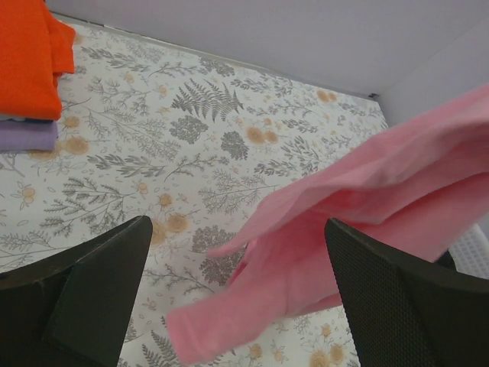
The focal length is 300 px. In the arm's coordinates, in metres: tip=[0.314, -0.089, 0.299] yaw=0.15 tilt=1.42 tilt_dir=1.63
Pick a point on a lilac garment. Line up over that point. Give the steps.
Lilac garment: pixel (24, 135)
Spot straight below the gripper: (122, 299)
Gap right in the image: about -0.155 m
Gap up in the image: about 0.175 m
Image right, in the arm's axes = (cos(yaw), sin(yaw)) = (cos(0.15), sin(0.15)) = (0.989, 0.149)
Image up, in the arm's axes = (-sin(yaw), cos(yaw)) = (-0.149, 0.989)
Move = gap right * image right + gap up * image up = -0.155 * (0.989, 0.149) + 0.175 * (-0.149, 0.989) = (-0.179, 0.150) m
Goal = tip + move = (0.314, -0.089) + (-0.179, 0.150) = (0.135, 0.061) m
Distance to move = sqrt((-0.179)^2 + 0.150^2) = 0.234 m
Already lined up (within 0.02 m)? 0.234 >= 0.02, so no
